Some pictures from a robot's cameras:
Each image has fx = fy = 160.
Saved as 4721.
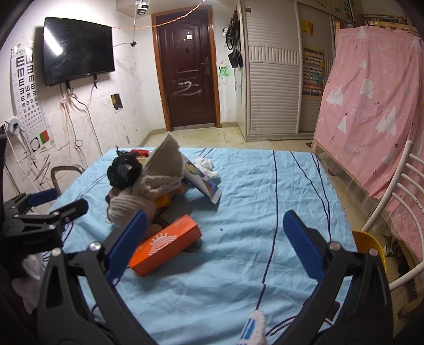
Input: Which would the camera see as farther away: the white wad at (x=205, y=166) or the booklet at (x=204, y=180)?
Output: the white wad
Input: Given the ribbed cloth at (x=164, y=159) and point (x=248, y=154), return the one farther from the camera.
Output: point (x=248, y=154)
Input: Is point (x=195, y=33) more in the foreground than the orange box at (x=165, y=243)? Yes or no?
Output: no
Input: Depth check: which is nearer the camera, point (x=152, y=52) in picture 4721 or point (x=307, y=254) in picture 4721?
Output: point (x=307, y=254) in picture 4721
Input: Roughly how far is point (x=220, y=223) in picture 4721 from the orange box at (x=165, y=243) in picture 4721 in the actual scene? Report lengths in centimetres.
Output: 8.2 cm
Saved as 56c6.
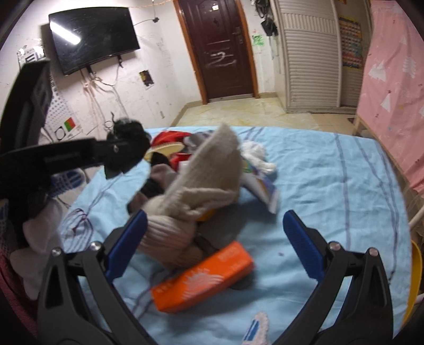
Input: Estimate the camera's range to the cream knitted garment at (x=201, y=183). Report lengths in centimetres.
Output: 13.2 cm
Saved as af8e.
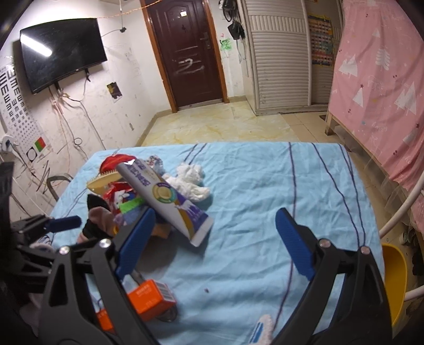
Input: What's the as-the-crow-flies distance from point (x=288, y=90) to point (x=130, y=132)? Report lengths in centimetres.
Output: 195.5 cm
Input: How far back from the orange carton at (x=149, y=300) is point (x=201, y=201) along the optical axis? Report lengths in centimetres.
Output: 11.0 cm
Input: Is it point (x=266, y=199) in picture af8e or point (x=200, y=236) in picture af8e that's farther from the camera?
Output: point (x=266, y=199) in picture af8e
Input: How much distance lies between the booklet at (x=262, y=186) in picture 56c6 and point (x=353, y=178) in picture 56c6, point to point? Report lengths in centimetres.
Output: 13.9 cm
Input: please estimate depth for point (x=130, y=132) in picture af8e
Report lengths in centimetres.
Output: 172.1 cm
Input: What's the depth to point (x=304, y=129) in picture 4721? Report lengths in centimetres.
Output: 207.7 cm
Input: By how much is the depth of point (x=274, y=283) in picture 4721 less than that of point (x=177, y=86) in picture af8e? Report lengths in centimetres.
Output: 210.5 cm
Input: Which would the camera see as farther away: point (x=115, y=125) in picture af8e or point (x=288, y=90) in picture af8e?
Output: point (x=288, y=90) in picture af8e
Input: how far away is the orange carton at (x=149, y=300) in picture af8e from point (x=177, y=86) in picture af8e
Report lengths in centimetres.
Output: 258.8 cm
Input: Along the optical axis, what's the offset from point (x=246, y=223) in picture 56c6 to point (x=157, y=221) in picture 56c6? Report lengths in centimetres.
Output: -5.0 cm
